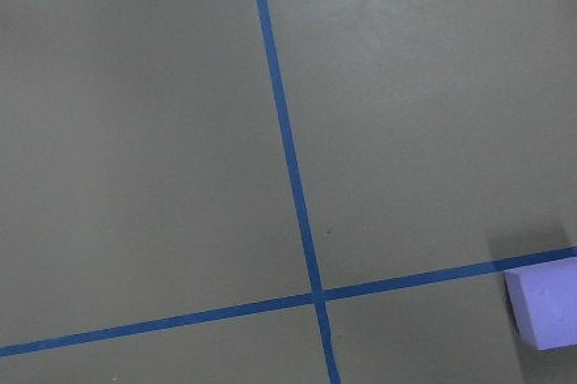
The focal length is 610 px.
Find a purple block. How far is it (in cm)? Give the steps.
Location: (563, 299)
Opposite edges: (556, 260), (571, 344)
Apparent size = √((571 − 556)² + (344 − 260)²) = 85 px
Real size ≈ 6.4 cm
Depth = focal length × real size / apparent size = 610 × 6.4 / 85 = 45.9 cm
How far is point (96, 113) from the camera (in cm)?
61.7
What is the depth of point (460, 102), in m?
0.539
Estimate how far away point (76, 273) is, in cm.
61.4
